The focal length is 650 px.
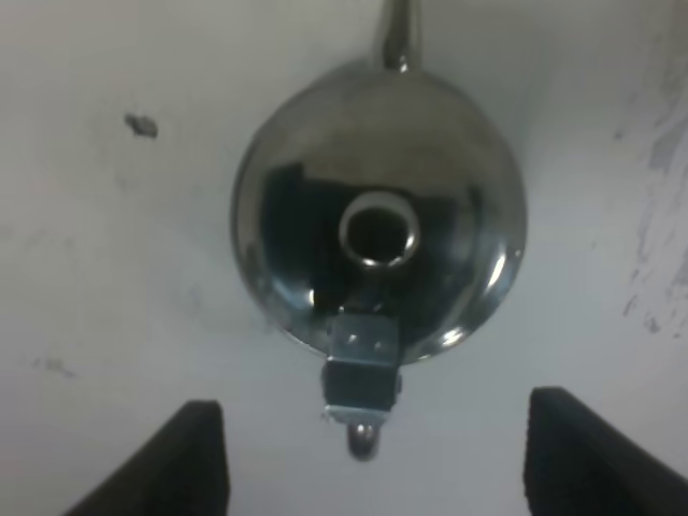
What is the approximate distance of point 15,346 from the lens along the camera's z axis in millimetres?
264

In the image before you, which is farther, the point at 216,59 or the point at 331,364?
the point at 216,59

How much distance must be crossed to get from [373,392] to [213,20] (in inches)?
6.15

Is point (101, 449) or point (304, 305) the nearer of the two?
point (304, 305)

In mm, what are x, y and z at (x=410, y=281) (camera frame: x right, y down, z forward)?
(16, 4, 149)

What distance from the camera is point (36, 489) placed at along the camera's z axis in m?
0.272

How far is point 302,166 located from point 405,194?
0.025m

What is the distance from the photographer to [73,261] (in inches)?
10.14

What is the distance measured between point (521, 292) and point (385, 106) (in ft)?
0.404

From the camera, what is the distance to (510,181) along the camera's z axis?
0.501ft

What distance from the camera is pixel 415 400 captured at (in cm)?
25.6

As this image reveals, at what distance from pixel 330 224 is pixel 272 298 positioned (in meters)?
0.026

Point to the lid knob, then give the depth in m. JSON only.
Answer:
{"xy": [377, 232], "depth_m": 0.142}

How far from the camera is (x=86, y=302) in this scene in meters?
0.259

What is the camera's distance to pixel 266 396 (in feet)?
0.852

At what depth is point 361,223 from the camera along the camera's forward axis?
143 millimetres

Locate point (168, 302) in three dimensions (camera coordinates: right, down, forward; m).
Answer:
(-0.069, 0.016, 0.257)
